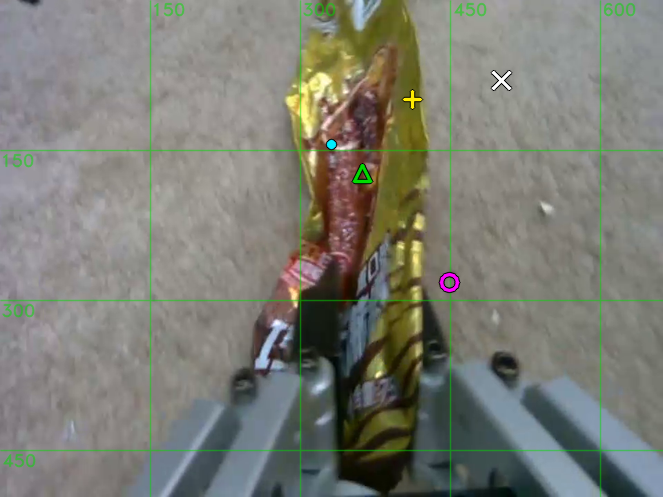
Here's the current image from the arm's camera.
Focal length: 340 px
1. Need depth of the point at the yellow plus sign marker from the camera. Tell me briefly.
Roughly 121 mm.
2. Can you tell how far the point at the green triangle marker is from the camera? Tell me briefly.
Estimated at 131 mm.
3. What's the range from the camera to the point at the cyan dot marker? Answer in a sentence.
The point at the cyan dot marker sits about 140 mm away.
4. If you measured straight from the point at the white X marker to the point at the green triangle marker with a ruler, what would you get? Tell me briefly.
Roughly 107 mm.
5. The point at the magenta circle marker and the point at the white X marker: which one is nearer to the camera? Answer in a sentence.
That's the point at the magenta circle marker.
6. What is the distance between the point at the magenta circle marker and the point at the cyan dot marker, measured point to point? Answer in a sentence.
That's roughly 63 mm.
